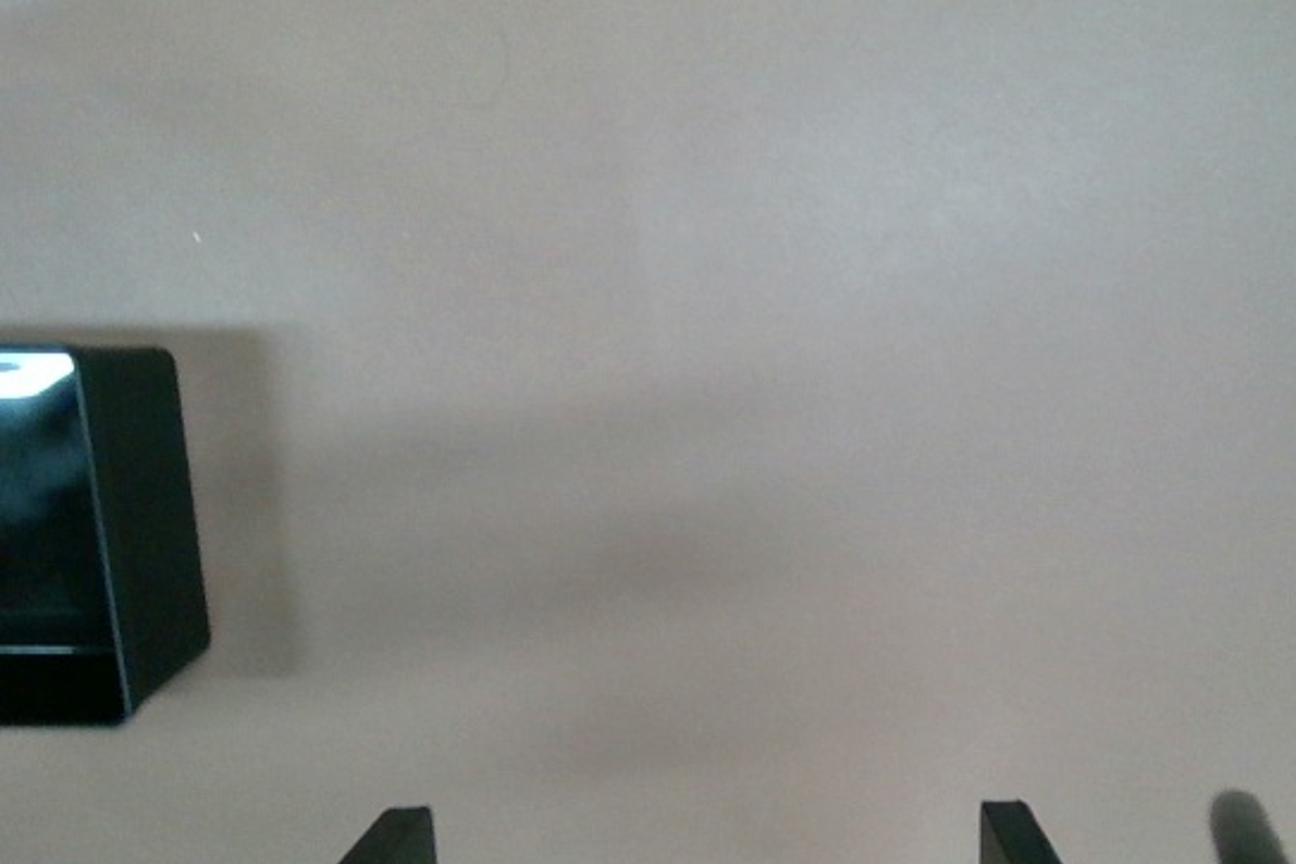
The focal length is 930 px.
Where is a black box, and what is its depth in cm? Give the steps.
Pixel: (65, 655)
Opposite edges: (105, 349), (105, 721)
Size in the image = 721 - 349 = 372 px
True size: about 23.7 cm
Distance = focal length * true size / size in the image = 930 * 23.7 / 372 = 59.2 cm
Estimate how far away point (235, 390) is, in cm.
64.0
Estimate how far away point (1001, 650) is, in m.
0.669
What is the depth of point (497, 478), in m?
0.650
